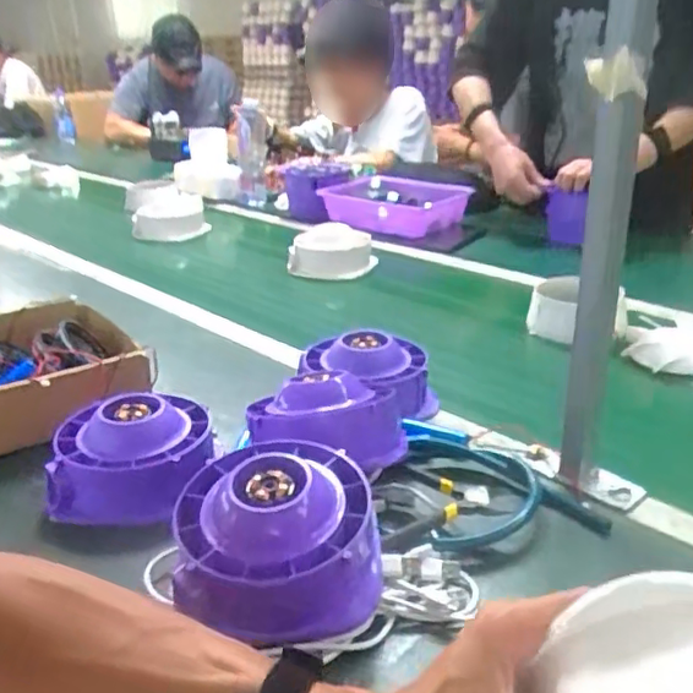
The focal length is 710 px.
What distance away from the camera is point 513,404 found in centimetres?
78.6

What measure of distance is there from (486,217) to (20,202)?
1.362 metres

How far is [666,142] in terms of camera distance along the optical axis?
51.33 inches

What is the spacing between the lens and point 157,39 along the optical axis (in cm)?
254.8

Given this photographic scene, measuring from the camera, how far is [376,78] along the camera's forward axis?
2126mm

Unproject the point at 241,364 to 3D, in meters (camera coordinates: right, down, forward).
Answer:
(-0.133, 0.022, 0.895)

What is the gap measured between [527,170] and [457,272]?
0.310 metres

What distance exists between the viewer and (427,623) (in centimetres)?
45.8

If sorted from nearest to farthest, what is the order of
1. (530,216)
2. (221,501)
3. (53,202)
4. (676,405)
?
(221,501)
(676,405)
(530,216)
(53,202)

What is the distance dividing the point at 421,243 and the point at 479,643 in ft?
3.680

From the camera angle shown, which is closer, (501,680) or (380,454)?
(501,680)

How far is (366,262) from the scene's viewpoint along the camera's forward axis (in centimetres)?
123.1

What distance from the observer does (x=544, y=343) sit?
92.1 cm

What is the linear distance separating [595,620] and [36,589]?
0.250m

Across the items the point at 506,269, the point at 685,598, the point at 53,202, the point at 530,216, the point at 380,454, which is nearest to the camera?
the point at 685,598

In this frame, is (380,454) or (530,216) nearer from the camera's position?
(380,454)

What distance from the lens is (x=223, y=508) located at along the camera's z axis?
474mm

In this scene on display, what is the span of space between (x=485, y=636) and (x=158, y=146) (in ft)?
8.243

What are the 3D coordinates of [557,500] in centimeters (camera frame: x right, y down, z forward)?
(17.4, 12.6, 58.1)

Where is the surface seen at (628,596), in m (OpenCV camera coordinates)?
(0.114, 0.101, 0.286)

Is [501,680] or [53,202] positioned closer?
[501,680]

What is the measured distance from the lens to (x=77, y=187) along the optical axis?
2089 millimetres

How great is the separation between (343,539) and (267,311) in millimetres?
696
